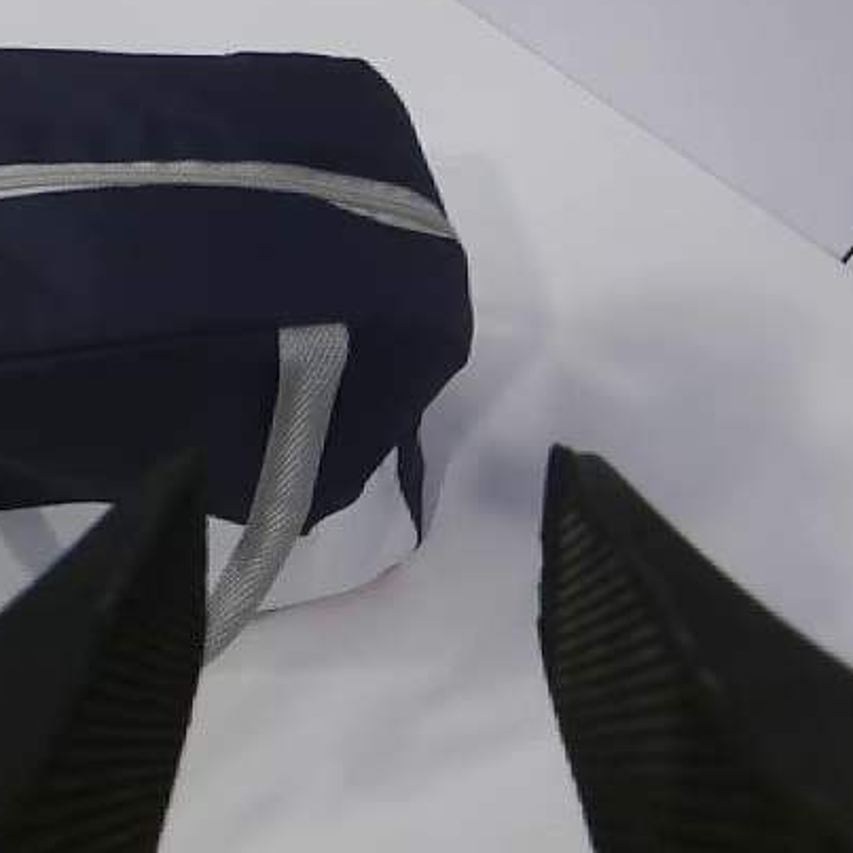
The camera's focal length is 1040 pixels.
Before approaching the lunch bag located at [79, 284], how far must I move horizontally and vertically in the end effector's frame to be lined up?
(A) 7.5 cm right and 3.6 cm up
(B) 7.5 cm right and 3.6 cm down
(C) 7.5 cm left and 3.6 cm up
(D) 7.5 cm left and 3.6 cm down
(D)
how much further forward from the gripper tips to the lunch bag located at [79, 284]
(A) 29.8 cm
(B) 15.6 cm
(B)
